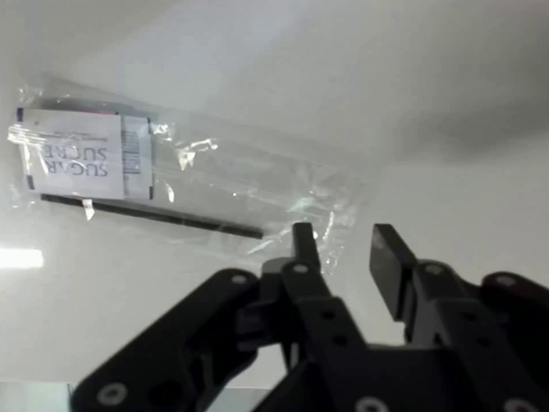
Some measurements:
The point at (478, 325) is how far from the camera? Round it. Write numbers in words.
nine centimetres
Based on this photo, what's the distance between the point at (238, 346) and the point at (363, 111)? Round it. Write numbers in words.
fourteen centimetres
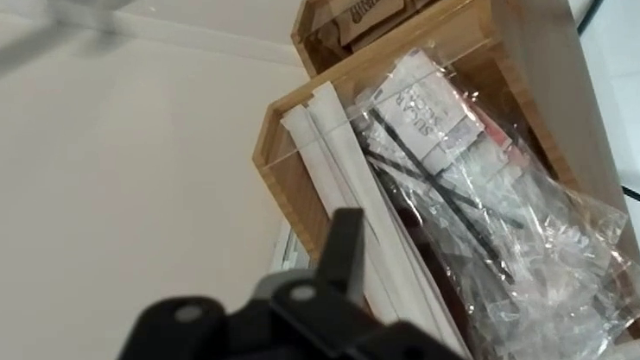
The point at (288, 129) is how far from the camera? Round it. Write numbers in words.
forty-two centimetres
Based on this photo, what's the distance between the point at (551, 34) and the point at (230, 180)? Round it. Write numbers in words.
twenty-seven centimetres
